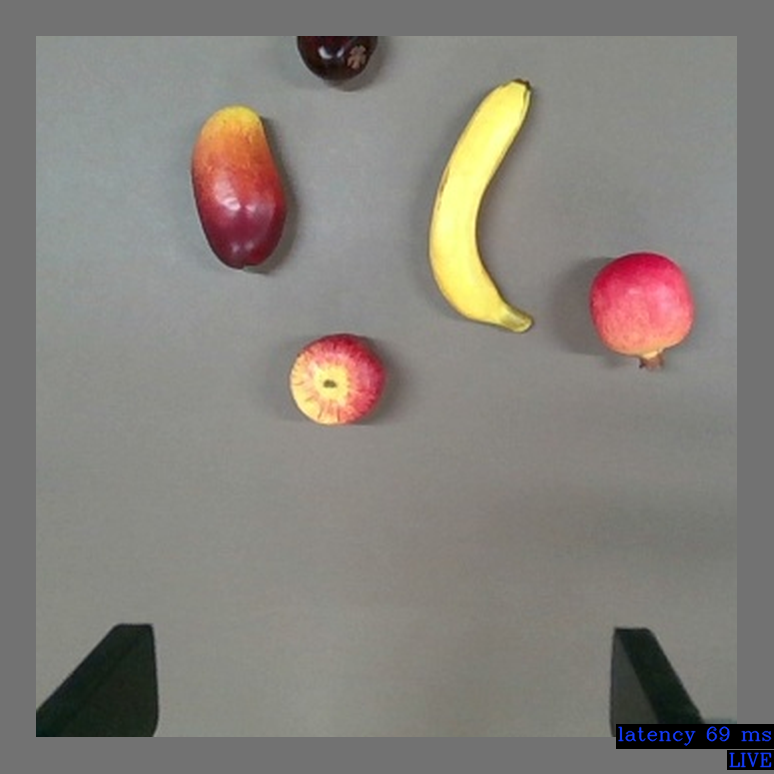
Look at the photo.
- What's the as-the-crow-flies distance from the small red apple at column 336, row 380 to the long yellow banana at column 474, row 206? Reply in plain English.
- The vector from the small red apple at column 336, row 380 to the long yellow banana at column 474, row 206 has a length of 17 cm.
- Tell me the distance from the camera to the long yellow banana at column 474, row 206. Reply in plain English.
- Judging by eye, the long yellow banana at column 474, row 206 is 59 cm from the camera.
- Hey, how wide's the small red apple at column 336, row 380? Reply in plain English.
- Edge to edge, the small red apple at column 336, row 380 spans 7 cm.
